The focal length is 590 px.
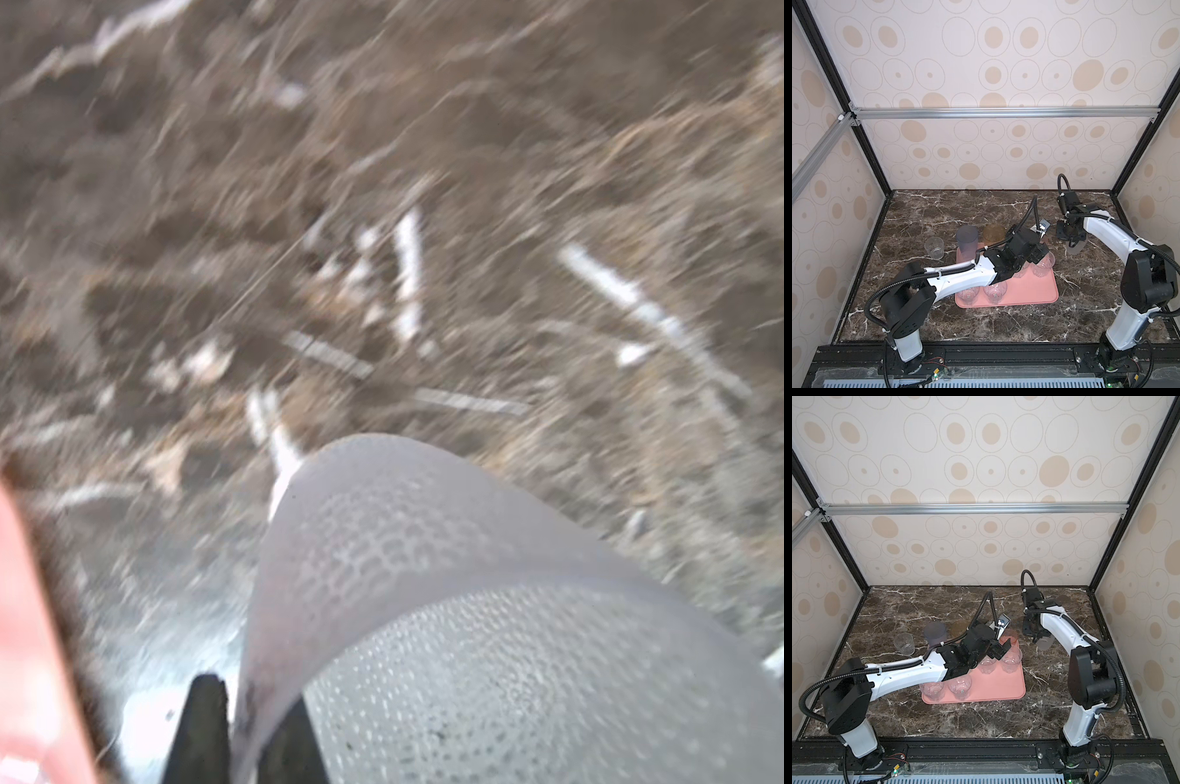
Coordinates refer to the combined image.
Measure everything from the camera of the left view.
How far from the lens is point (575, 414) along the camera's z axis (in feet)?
0.735

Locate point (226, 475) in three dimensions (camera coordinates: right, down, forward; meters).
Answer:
(-0.055, 0.026, 0.188)

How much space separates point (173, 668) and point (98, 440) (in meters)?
0.077

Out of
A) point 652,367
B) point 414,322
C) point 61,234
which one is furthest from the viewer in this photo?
point 652,367

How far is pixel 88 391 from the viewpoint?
0.560 ft

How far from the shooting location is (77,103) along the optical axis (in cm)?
16.0

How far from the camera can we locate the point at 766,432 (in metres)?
0.248

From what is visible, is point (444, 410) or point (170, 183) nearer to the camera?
point (170, 183)

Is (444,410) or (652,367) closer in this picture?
(444,410)

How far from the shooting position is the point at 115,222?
167 mm

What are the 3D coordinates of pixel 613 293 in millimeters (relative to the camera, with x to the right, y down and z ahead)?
(71, -32, 223)

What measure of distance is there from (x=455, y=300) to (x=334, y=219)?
0.048 meters

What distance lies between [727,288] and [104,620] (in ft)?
0.775

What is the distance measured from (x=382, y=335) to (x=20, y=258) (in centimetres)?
11.8

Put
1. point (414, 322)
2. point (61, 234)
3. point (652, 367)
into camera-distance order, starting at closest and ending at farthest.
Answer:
1. point (61, 234)
2. point (414, 322)
3. point (652, 367)

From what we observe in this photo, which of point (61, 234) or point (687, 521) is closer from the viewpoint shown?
point (61, 234)

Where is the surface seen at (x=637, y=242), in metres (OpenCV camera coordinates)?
(0.078, -0.048, 0.223)

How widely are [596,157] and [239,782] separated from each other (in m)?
0.203

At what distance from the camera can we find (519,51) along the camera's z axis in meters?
0.202

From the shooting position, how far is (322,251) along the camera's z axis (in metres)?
0.190

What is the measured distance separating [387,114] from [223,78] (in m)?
0.053

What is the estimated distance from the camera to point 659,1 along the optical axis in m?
0.215

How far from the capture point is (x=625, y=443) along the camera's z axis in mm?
231
